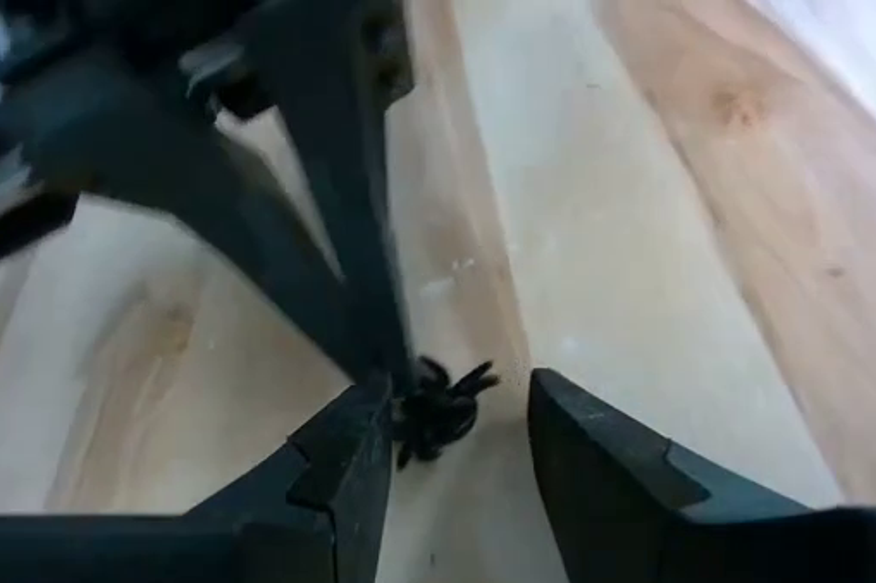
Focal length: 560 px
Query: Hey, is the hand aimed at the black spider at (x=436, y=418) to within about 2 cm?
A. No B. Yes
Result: B
